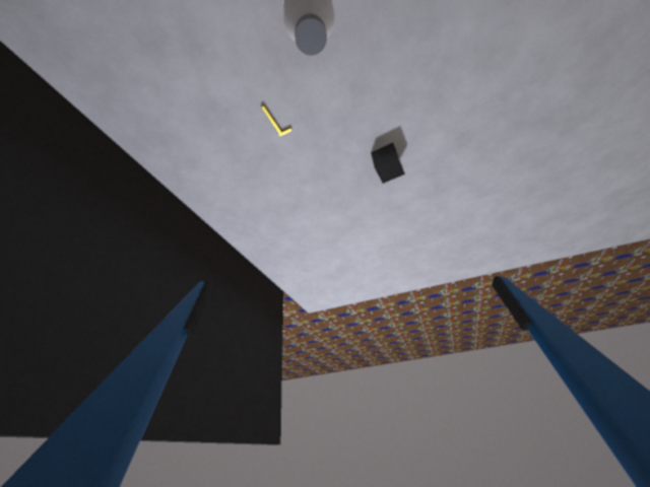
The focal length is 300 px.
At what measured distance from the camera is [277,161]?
57.9cm

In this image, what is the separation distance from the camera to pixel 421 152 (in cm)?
58.3

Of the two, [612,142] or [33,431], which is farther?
[612,142]

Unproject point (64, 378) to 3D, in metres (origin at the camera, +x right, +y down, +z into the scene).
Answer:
(-0.400, 0.208, 0.462)

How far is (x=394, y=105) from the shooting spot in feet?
1.64

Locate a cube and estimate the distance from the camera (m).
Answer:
(387, 162), 0.541 m

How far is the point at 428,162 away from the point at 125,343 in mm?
682

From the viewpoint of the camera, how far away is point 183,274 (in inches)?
29.74

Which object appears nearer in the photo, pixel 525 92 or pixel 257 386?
pixel 525 92

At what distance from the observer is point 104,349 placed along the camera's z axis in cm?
52.8

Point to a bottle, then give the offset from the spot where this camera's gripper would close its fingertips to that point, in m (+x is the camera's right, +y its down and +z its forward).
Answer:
[309, 23], offset (-0.024, -0.212, 0.154)

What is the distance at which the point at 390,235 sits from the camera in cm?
79.6

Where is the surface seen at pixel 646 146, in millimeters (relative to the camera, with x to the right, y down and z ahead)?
(648, -196, 607)

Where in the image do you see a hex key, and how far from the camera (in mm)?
(274,123), 506 mm

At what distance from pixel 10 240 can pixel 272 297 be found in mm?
805

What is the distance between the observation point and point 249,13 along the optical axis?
0.39 meters

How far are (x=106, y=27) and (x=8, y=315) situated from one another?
1.351 ft

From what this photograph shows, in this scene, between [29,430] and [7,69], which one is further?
[7,69]

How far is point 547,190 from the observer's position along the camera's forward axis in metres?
0.69

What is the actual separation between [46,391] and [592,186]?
110.6cm
